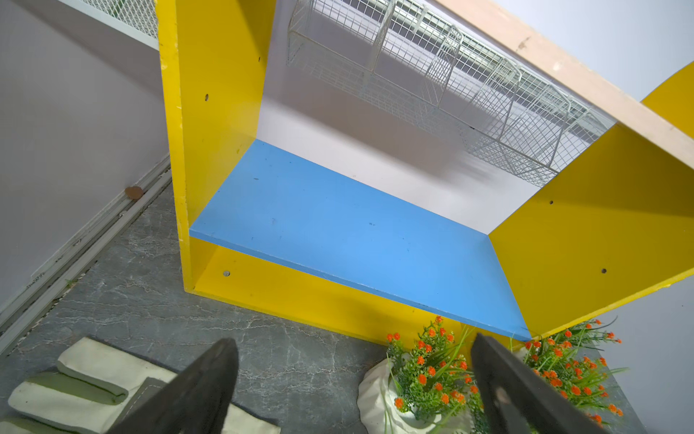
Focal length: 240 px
Q: Estimate the left/right move needed to align the gripper with the orange plant at 428,371.
A: Right 86 mm
Q: Vertically, in the gripper's view, how far is the orange plant at 428,371 from the jaws' center line?
A: Down 172 mm
Q: How much farther forward along the tool axis is the orange plant at 428,371 than the fingertips?
A: Around 99 mm
